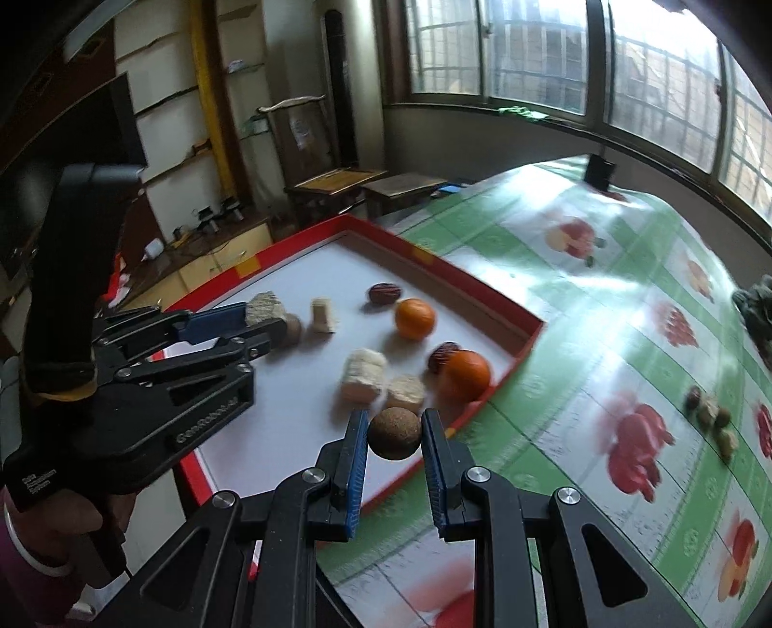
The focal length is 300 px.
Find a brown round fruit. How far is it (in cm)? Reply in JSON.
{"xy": [395, 428], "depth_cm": 11.2}
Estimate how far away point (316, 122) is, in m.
1.345
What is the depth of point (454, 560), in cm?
13.4
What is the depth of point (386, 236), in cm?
31.2
